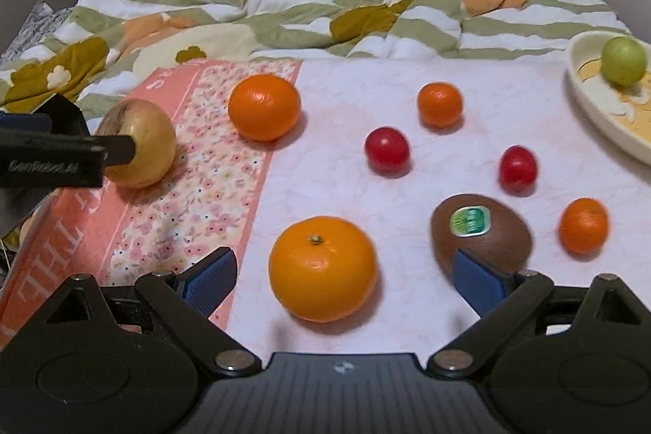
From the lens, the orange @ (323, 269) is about 17.7 cm away.
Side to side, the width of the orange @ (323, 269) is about 5.7 cm.
